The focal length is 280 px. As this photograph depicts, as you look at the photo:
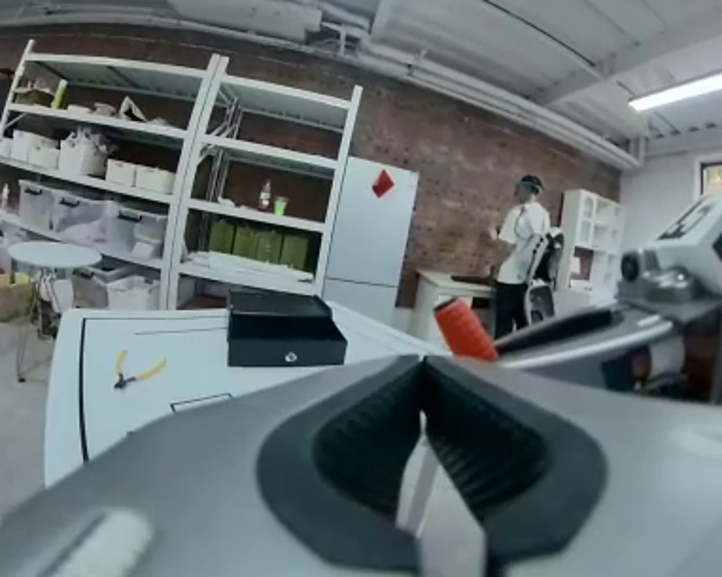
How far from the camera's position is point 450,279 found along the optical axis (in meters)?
2.494

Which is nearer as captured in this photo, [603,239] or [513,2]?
[513,2]

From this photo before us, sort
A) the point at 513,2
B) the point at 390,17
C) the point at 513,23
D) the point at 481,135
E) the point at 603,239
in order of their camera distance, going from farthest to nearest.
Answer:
the point at 603,239 > the point at 481,135 > the point at 390,17 > the point at 513,23 > the point at 513,2

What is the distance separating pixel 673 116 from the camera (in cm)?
165.5

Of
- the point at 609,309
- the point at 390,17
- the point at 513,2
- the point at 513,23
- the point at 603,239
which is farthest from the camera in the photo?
the point at 603,239

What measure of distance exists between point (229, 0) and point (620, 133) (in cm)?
474.1

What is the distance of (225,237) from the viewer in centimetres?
206.9

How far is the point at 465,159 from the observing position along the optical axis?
2544 millimetres

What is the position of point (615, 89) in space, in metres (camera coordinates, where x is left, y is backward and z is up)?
(-2.568, -1.697, 1.914)

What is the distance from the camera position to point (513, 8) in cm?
125.9

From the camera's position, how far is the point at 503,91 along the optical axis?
198.1cm

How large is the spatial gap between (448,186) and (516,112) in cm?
109.9

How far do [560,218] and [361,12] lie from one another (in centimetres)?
320.0

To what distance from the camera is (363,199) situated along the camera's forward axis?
190.9 centimetres

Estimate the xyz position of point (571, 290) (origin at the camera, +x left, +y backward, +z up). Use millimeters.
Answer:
(-2283, -2648, -128)

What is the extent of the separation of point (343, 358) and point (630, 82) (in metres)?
3.415

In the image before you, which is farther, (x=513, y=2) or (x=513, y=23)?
(x=513, y=23)

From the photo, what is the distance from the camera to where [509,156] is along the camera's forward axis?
8.496 feet

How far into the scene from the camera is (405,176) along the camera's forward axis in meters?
1.906

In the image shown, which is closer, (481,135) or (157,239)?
(157,239)

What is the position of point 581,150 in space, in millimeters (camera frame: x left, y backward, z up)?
(-2845, -2691, 1685)

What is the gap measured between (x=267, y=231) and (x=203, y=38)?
202.4cm

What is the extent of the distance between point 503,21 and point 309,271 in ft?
8.523
